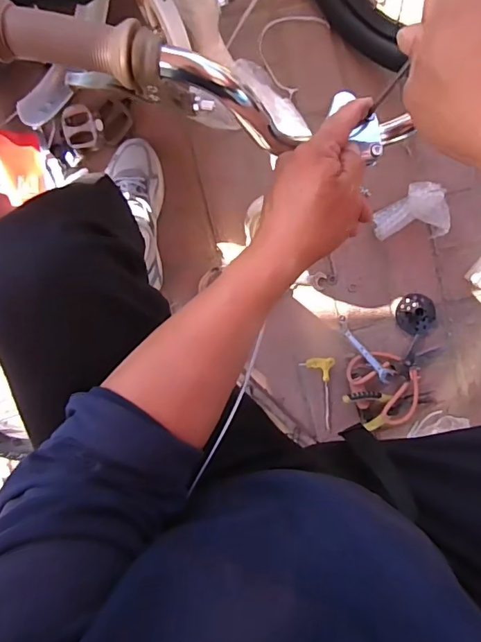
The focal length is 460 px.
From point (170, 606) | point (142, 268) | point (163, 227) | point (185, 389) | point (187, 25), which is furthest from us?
point (163, 227)

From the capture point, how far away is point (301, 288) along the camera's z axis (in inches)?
33.67

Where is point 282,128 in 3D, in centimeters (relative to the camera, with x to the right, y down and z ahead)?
(5.0, -22.9, 54.6)

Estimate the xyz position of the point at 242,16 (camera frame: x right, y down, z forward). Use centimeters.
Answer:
(0.4, -50.4, 76.1)

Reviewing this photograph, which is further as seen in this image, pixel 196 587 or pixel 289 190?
pixel 289 190

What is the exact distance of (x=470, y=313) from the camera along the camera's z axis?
0.88 m

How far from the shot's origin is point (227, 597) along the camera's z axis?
0.26 meters

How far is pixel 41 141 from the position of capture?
31.16 inches

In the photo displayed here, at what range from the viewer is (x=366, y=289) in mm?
863

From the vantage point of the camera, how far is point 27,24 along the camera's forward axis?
0.988 ft

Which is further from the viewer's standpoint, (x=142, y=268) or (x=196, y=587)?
(x=142, y=268)

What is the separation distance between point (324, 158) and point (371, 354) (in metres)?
0.57

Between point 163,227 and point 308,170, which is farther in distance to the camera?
point 163,227

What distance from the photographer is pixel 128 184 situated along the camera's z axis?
740mm

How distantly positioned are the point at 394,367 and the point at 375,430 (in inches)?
5.09

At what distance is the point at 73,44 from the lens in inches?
12.68

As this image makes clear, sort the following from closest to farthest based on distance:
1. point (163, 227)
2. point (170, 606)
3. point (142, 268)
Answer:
point (170, 606)
point (142, 268)
point (163, 227)

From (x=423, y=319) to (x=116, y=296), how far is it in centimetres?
66.1

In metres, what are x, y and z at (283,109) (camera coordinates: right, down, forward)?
(0.052, -0.254, 0.551)

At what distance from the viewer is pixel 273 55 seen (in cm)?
79.9

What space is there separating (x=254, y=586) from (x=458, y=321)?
0.75 metres

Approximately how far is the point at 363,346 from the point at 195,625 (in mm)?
684

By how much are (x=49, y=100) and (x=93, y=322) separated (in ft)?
1.94
